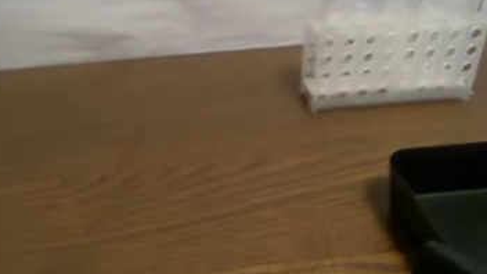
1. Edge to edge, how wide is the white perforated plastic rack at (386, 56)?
9.6 centimetres
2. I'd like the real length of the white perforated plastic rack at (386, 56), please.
18.3 centimetres
